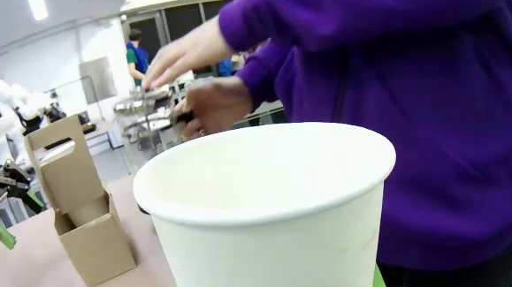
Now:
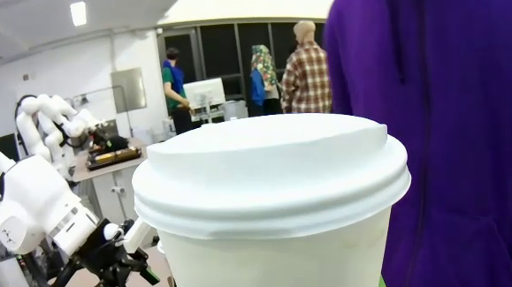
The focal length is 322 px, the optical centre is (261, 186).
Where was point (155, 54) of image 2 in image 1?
[121, 41]
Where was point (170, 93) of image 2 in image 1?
[134, 73]
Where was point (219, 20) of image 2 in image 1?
[183, 1]
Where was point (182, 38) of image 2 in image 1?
[147, 21]
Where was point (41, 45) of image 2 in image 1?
[6, 45]
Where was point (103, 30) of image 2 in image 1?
[66, 23]
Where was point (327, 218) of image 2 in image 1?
moved
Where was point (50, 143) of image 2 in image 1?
[13, 133]
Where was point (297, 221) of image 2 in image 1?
moved
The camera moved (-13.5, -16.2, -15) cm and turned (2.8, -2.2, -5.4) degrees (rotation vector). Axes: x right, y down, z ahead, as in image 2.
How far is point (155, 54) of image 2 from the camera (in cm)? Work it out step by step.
Match in image 1: (121, 41)
Lens distortion: too large to triangulate
Estimated depth ≈ 561.2 cm
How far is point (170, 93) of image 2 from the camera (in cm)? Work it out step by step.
Match in image 1: (134, 73)
Lens distortion: too large to triangulate
Estimated depth ≈ 403.8 cm
